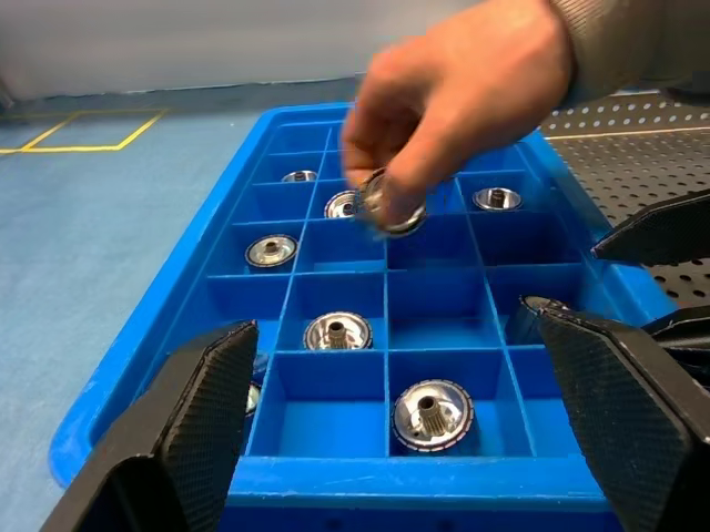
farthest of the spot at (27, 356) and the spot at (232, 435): spot at (27, 356)
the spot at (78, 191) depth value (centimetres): 55.5
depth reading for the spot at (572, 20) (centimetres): 16.8
